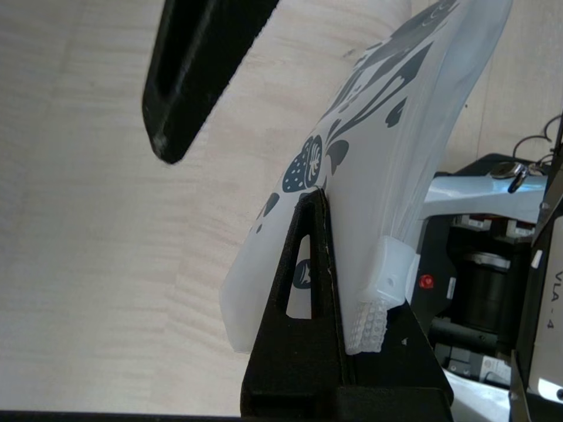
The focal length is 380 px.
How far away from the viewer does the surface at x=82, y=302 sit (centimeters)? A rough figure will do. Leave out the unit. 27
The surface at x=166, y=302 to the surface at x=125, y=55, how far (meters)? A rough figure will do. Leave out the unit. 0.19
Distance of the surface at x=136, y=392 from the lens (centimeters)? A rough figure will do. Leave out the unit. 26
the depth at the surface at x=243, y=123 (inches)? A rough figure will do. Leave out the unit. 11
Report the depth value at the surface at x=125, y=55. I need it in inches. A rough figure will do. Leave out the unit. 12
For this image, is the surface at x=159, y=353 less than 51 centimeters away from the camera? Yes
